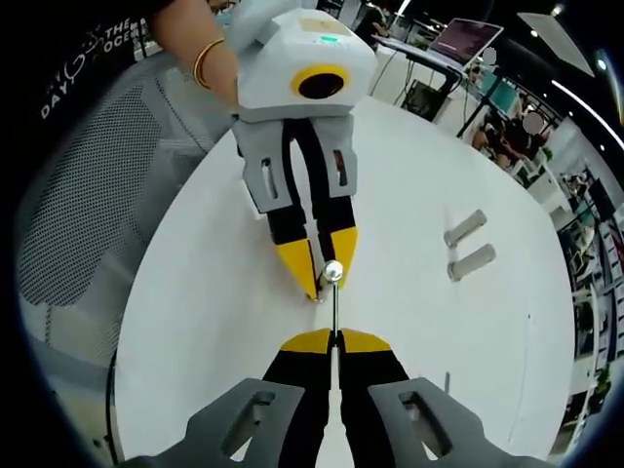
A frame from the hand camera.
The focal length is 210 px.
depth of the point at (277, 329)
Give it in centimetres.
15.7 cm

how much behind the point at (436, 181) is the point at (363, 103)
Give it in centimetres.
8.5 cm

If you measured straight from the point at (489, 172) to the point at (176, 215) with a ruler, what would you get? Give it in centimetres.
67.4 cm

